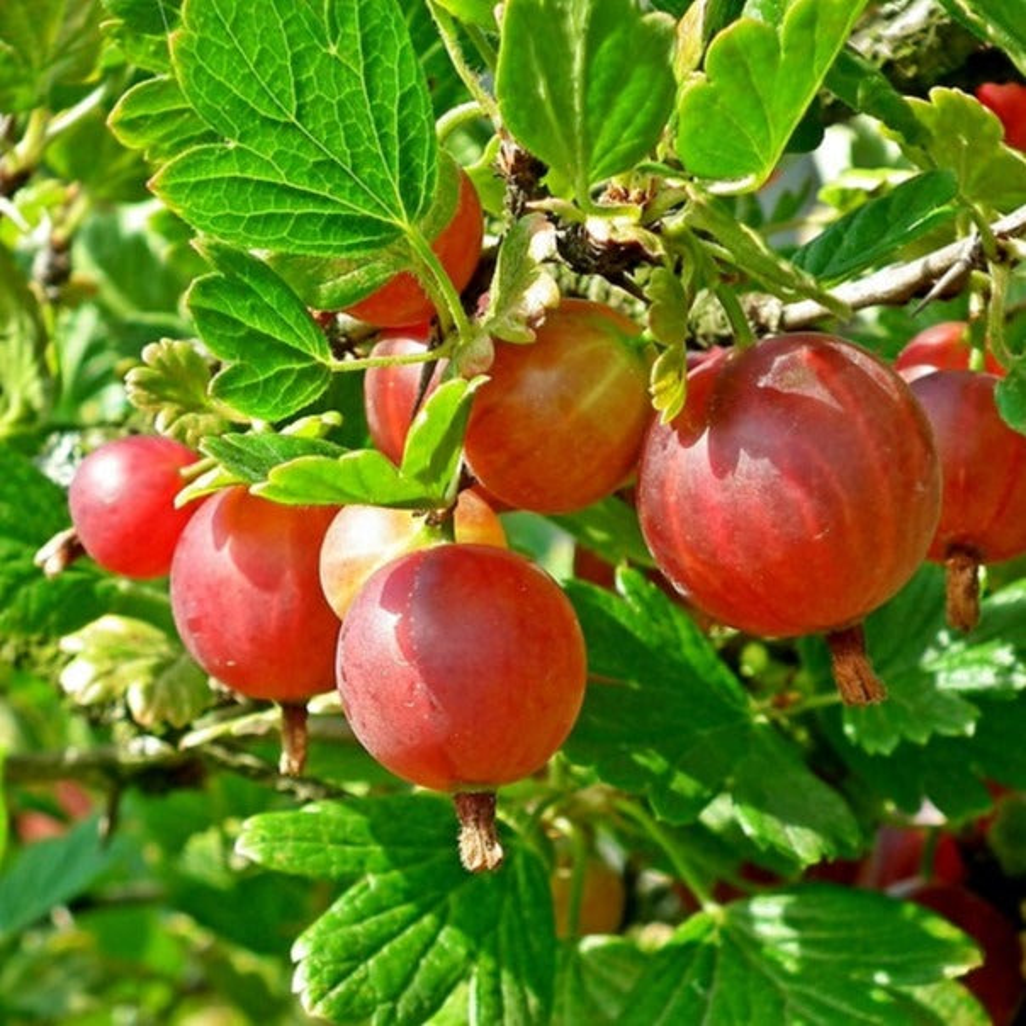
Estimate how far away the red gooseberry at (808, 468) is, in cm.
20.7
